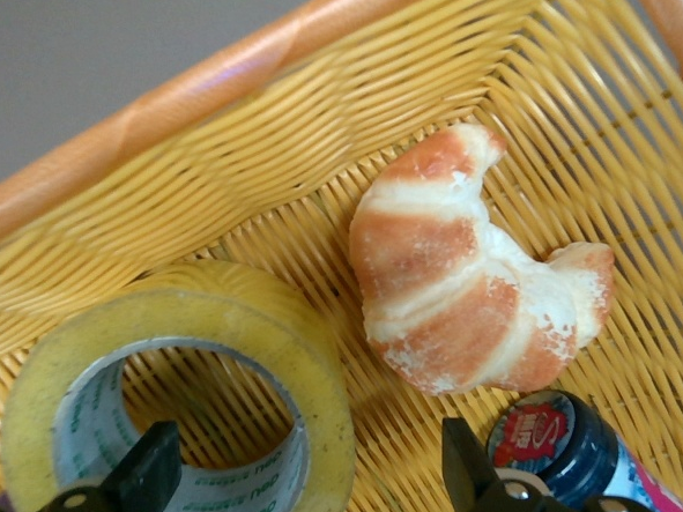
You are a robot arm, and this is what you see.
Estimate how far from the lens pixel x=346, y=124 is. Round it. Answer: Approx. 15 cm
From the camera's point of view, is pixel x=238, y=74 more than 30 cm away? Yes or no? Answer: No
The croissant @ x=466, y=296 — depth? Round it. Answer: Approx. 14 cm
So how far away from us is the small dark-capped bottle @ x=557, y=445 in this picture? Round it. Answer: Approx. 16 cm
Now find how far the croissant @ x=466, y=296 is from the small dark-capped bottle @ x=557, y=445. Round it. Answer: Approx. 7 cm
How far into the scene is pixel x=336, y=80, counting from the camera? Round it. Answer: Approx. 13 cm
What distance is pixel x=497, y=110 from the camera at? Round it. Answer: Approx. 17 cm
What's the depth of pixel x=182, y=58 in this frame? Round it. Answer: Approx. 18 cm
